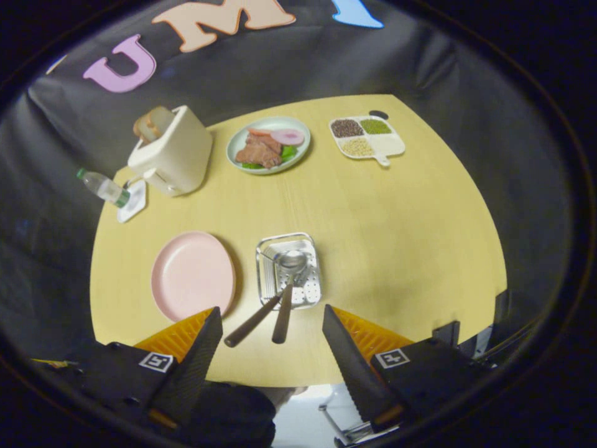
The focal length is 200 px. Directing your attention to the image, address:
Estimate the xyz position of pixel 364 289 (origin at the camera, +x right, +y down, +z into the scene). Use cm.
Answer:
(10.8, 11.7, 29.7)

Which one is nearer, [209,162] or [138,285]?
[138,285]

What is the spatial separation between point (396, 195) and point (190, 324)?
0.39 metres

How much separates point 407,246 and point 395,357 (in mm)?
291

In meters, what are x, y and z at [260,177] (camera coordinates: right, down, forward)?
(-0.080, -0.117, 0.430)

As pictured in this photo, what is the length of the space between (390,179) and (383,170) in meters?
0.03

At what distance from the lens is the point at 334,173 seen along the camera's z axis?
1.319 feet

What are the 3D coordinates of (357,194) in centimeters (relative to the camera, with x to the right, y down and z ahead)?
(11.3, -6.4, 37.3)

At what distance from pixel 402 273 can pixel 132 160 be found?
0.58 m

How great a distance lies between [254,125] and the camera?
1.573 feet

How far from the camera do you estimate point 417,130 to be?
423 millimetres

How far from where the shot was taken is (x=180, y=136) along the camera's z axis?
0.35 metres

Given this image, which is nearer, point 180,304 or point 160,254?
point 180,304

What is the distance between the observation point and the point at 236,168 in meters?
0.46

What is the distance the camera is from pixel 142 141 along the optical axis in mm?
335

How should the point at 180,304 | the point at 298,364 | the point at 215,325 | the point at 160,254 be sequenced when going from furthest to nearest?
the point at 160,254
the point at 180,304
the point at 298,364
the point at 215,325

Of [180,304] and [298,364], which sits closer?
[298,364]

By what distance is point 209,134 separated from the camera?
0.50m

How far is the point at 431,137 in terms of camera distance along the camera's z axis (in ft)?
1.34

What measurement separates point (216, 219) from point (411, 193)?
1.324ft

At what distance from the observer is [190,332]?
0.09 metres

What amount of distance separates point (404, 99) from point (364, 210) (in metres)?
0.61

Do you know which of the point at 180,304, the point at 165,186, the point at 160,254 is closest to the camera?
the point at 180,304
